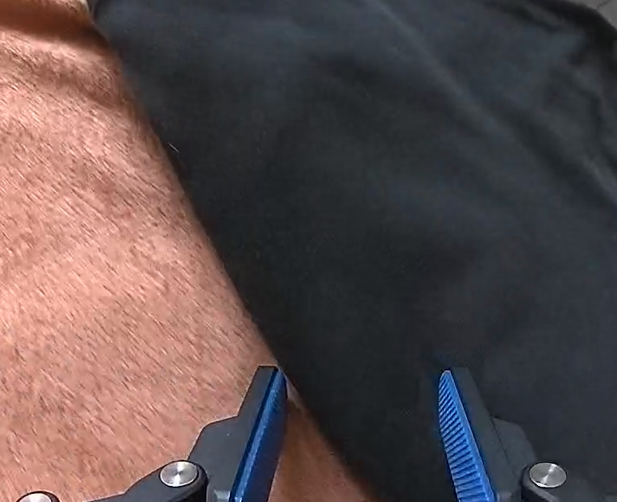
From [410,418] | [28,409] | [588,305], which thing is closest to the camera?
[28,409]

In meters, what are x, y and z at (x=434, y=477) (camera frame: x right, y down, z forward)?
(0.032, 0.061, 0.120)

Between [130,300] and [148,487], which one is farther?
[130,300]

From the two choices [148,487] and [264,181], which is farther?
[264,181]

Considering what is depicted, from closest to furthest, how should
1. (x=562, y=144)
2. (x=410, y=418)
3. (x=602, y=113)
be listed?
1. (x=410, y=418)
2. (x=562, y=144)
3. (x=602, y=113)

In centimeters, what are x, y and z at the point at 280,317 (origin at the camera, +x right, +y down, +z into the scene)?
(-0.7, 1.6, 12.0)

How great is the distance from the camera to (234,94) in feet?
0.409

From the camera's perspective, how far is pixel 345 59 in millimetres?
140

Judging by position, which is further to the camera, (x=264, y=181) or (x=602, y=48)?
(x=602, y=48)

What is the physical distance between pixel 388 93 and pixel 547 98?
0.300 feet

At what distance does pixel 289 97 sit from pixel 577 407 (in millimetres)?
124

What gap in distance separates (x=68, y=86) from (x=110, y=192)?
0.113 feet

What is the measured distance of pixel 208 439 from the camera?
0.087 m

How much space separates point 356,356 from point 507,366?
45mm

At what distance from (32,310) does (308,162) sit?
0.250 ft

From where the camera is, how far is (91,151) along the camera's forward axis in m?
0.118

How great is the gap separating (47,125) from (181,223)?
0.045 metres

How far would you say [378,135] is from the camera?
13.6 cm

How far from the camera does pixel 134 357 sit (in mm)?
109

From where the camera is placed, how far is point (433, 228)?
12.9 cm

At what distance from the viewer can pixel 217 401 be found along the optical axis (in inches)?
4.54

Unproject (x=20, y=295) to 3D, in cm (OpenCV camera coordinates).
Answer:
(-6.6, 1.0, 9.9)

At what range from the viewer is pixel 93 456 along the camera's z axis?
0.317ft
